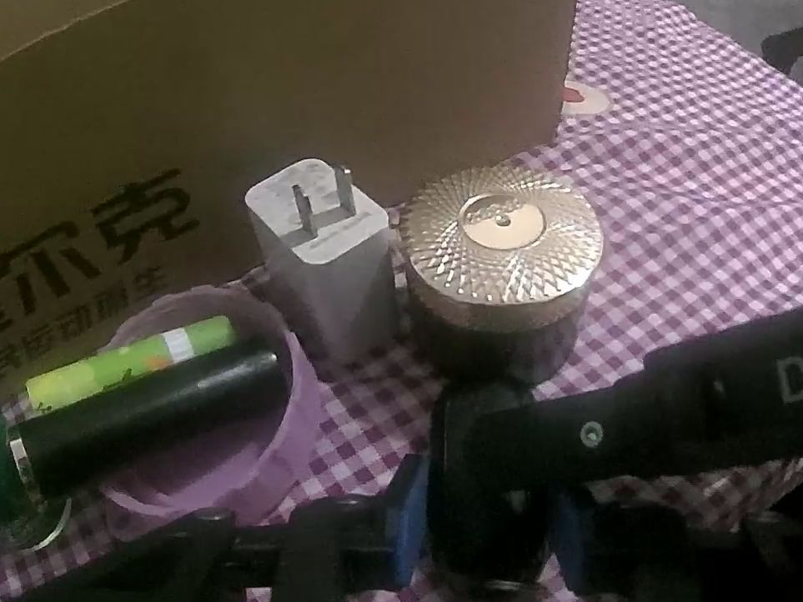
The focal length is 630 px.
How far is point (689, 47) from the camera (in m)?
0.33
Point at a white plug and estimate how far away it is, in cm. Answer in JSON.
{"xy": [324, 239], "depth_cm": 17.0}
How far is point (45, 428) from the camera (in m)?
0.14
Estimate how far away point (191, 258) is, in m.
0.20
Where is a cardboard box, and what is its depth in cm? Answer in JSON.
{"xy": [42, 149], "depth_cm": 14.0}
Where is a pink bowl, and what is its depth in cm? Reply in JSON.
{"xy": [148, 491], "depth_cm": 15.7}
